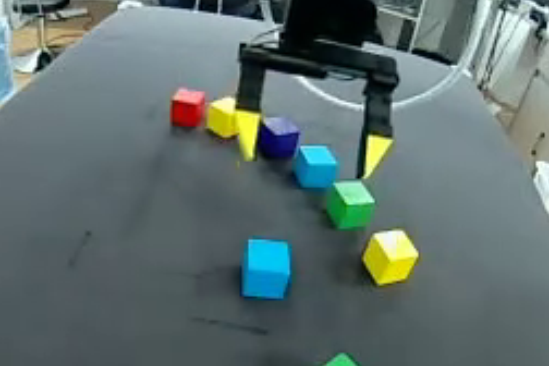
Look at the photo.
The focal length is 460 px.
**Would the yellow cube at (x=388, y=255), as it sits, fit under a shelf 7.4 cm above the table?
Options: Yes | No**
Yes

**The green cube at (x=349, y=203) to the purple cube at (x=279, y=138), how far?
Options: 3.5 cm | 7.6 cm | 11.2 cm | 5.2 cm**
11.2 cm

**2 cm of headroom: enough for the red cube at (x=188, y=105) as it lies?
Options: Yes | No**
No

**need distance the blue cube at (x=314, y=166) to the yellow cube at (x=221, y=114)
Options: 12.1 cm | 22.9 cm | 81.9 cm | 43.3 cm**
12.1 cm

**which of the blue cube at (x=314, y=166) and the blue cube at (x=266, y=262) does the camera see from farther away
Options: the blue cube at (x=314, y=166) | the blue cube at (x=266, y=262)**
the blue cube at (x=314, y=166)

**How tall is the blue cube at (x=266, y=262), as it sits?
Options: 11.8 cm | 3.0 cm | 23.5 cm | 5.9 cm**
3.0 cm

